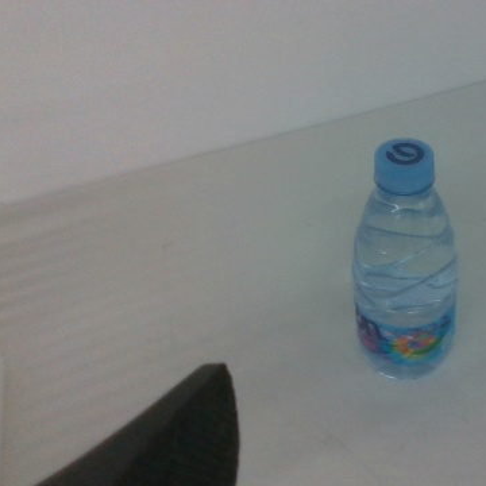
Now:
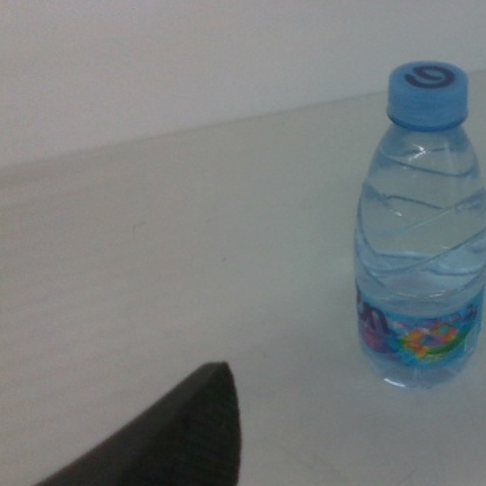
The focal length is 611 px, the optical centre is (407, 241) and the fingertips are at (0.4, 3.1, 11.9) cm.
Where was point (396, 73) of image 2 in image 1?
[379, 150]
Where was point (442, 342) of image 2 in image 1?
[423, 345]
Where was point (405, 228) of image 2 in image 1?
[391, 264]
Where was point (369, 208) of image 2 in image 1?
[362, 247]
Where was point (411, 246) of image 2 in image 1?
[396, 276]
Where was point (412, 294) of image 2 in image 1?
[399, 311]
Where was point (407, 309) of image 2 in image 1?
[395, 322]
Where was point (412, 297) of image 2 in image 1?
[399, 313]
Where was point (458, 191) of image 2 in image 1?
[431, 236]
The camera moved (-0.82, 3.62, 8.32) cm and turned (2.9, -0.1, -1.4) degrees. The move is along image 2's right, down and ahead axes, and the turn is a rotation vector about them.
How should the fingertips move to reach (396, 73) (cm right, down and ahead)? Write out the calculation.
Same point in image 1: (379, 150)
Lens distortion: small
With the camera's turn undone = (379, 150) rotated by (-2.9, 0.1, 1.4) degrees = (382, 181)
Shift in y = 181 - 73 = 108 px
Pixels from centre = 181 - 241 = -60 px
Depth = (focal length * move down - pixels from centre * move ahead) / shift = (611 * 3.62 - (-60) * 8.32) / 108 = (2211.82 - (-499.2)) / 108 = 2711.02 / 108 = 25.1 cm
Right of the camera = (x - centre x) * depth / focal length = (396 - 407) * 25.1 / 611 = -0.5 cm
Down from the camera = (y - centre y) * depth / focal length = (73 - 241) * 25.1 / 611 = -6.9 cm
From the fingertips = (right, down, depth) - fingertips = (-0.5, -6.9, 25.1) - (0.4, 3.1, 11.9) = (-0.9, -10.0, 13.2) cm
Would closing now pinch that exact spot? no
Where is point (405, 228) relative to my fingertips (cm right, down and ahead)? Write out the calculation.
Same point in image 1: (391, 264)
Lens distortion: small
With the camera's turn undone = (391, 264) rotated by (-2.9, 0.1, 1.4) degrees = (391, 295)
Shift in y = 295 - 228 = 67 px
Pixels from centre = 295 - 241 = 54 px
Depth = (focal length * move down - pixels from centre * move ahead) / shift = (611 * 3.62 - 54 * 8.32) / 67 = (2211.82 - 449.28) / 67 = 1762.54 / 67 = 26.3 cm
Right of the camera = (x - centre x) * depth / focal length = (405 - 407) * 26.3 / 611 = -0.1 cm
Down from the camera = (y - centre y) * depth / focal length = (228 - 241) * 26.3 / 611 = -0.6 cm
From the fingertips = (right, down, depth) - fingertips = (-0.1, -0.6, 26.3) - (0.4, 3.1, 11.9) = (-0.5, -3.7, 14.4) cm
Would closing now pinch that exact spot? no
